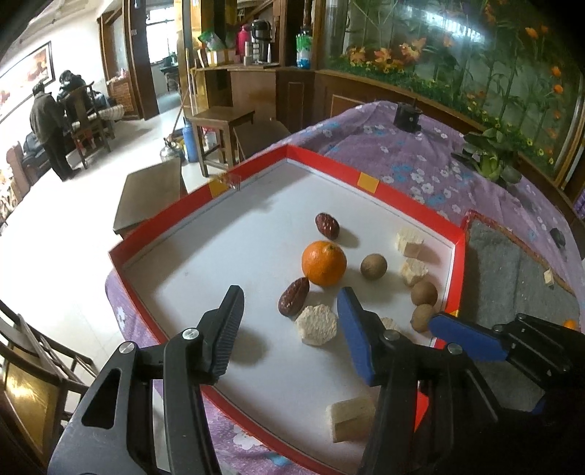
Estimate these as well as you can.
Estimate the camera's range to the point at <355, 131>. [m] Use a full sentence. From where the picture was taken, the point at <355, 131> is about 0.397 m away.
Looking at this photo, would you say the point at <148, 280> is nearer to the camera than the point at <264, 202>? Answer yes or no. yes
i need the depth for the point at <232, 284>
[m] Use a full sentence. The camera depth at the point at <232, 284> is 0.173 m.
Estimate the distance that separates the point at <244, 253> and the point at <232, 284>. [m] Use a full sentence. Going straight from the point at <244, 253> to the point at <232, 284> covers 0.032 m.
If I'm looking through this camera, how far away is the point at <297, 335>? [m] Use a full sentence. The depth of the point at <297, 335> is 0.147 m.
